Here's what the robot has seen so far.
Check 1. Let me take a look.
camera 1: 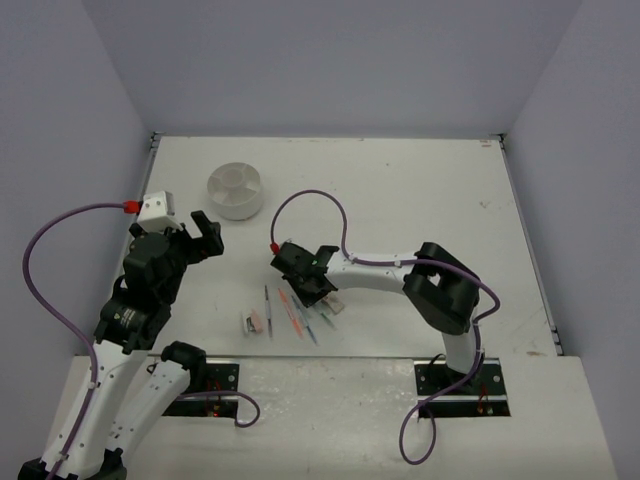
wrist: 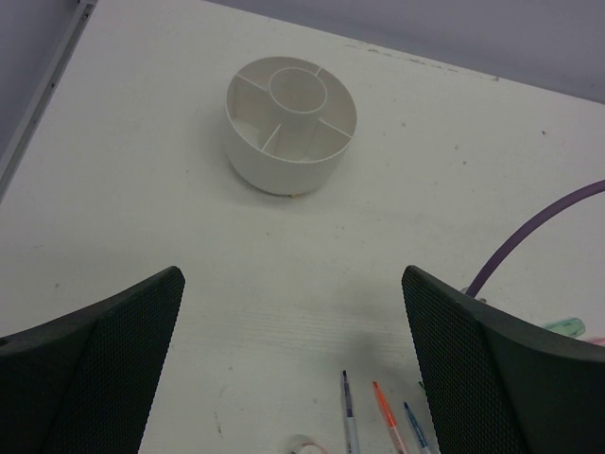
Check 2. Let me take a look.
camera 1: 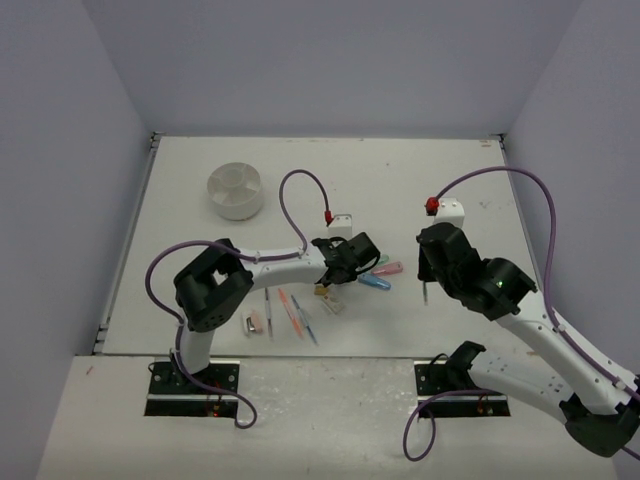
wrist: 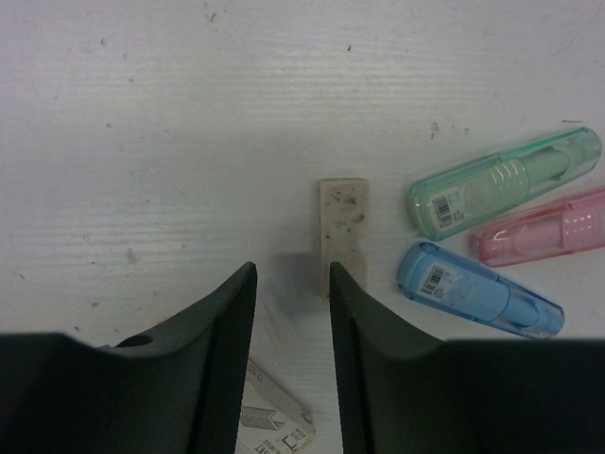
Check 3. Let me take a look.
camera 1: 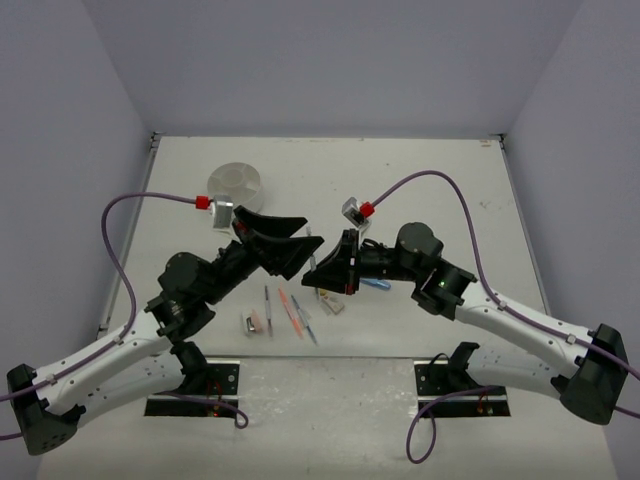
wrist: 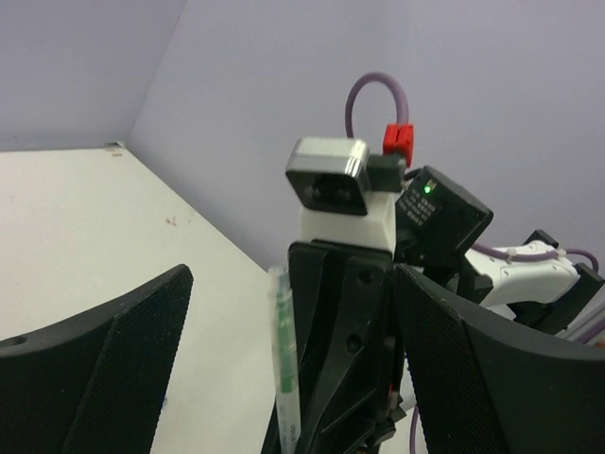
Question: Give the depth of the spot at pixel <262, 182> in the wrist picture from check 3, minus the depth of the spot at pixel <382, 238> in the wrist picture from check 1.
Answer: 36.6 centimeters

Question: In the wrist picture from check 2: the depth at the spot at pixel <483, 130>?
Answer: about 16.0 centimeters

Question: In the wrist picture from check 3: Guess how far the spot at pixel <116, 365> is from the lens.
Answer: about 9.0 centimeters

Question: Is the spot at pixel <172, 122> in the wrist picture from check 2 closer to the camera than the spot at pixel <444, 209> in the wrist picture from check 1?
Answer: yes

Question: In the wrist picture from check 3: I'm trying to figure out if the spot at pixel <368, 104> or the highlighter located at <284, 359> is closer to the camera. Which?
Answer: the highlighter located at <284, 359>

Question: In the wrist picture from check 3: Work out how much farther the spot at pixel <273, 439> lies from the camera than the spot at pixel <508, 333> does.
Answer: about 8.6 centimeters

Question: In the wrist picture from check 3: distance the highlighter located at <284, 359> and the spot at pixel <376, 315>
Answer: about 5.7 centimeters

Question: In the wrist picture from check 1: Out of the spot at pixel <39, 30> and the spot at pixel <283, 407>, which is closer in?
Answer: the spot at pixel <283, 407>

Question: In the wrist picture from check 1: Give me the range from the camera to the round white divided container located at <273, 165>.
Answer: about 38.4 centimeters

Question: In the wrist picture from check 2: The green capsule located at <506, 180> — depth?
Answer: about 15.2 centimeters

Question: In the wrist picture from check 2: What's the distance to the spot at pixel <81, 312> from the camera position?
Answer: about 16.7 centimeters

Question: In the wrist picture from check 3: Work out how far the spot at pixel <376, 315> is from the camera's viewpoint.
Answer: about 19.2 centimeters

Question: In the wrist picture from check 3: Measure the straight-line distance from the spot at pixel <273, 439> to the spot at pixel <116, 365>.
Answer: about 10.3 centimeters

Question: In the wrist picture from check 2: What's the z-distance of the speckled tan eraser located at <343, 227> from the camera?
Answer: about 15.6 centimeters

